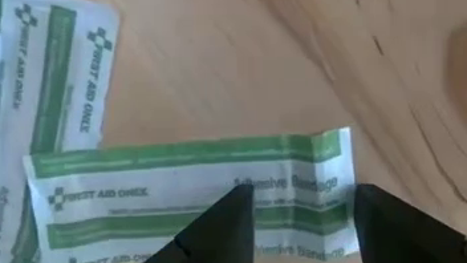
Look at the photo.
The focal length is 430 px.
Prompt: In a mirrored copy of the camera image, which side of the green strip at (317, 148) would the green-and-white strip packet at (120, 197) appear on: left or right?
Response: right

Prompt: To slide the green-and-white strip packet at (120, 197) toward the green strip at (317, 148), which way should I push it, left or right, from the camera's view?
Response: right

